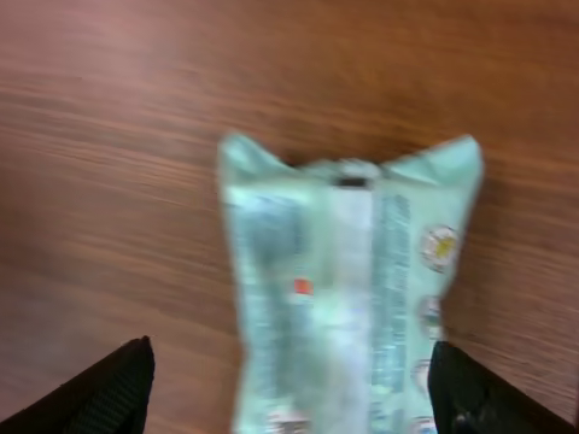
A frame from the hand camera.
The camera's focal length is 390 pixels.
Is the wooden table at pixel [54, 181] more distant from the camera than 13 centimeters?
Yes.
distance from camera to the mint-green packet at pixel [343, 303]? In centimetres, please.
11.9
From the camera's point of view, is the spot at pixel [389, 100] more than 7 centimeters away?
Yes.
